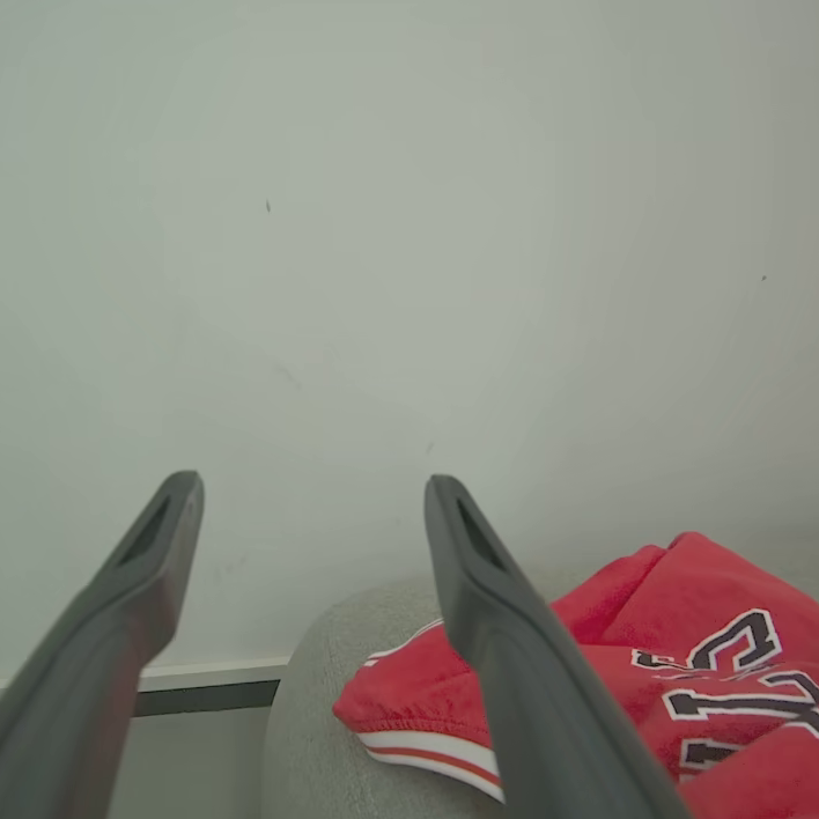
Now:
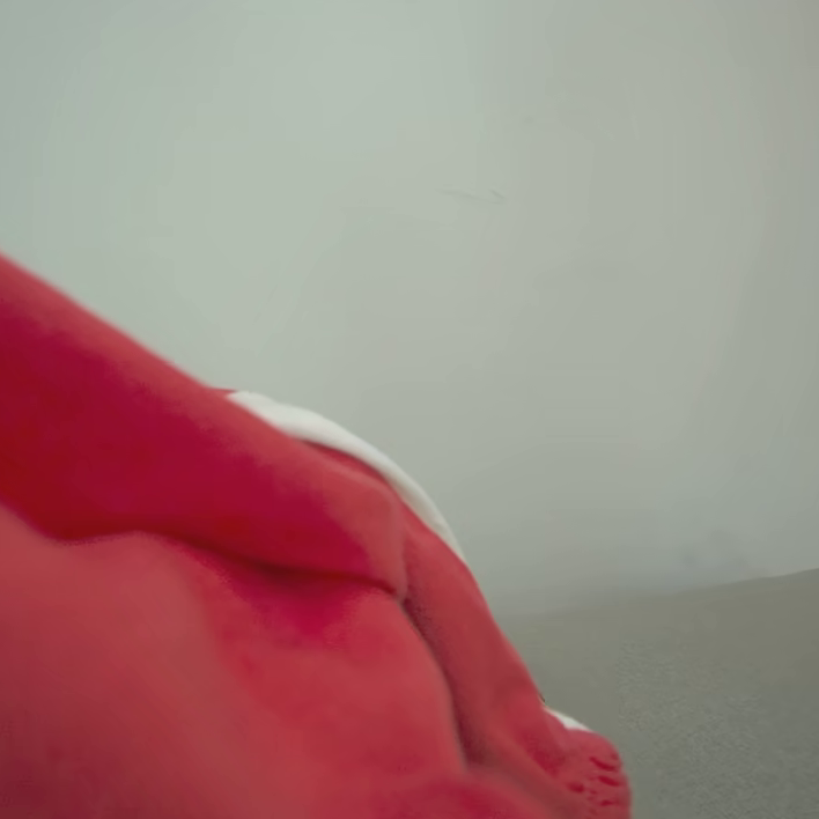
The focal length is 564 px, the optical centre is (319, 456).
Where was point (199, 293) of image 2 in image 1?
[307, 85]
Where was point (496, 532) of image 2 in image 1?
[664, 445]
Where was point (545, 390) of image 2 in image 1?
[761, 256]
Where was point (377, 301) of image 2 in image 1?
[552, 109]
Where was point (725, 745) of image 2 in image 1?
out of view
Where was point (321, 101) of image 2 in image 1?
out of view
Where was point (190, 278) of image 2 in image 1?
[295, 62]
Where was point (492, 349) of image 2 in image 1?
[699, 192]
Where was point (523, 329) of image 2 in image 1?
[746, 164]
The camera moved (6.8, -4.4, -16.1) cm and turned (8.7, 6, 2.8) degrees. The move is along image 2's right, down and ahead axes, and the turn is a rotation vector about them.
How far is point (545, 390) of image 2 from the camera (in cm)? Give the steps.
Same point in image 1: (761, 256)
Lens distortion: too large to triangulate
Depth ≈ 81.4 cm
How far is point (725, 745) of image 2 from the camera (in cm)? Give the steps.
Same point in image 1: out of view, so can't triangulate
Depth ≈ 38.3 cm
